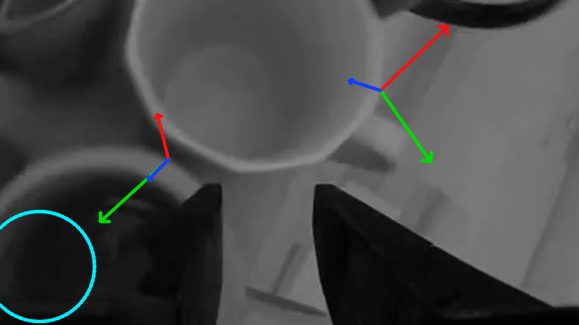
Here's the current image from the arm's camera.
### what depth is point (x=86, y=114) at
I'd estimate 27.3 cm.

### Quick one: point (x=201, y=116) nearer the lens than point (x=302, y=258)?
Yes

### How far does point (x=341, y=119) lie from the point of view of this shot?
Estimated at 17.6 cm.

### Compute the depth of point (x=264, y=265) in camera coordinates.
I'd say 29.3 cm.

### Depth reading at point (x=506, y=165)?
It's 34.7 cm away.

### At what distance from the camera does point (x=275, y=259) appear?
That's 29.6 cm.

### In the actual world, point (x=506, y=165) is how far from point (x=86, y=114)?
Roughly 27.6 cm.

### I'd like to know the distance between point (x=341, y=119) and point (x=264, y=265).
Roughly 14.4 cm.

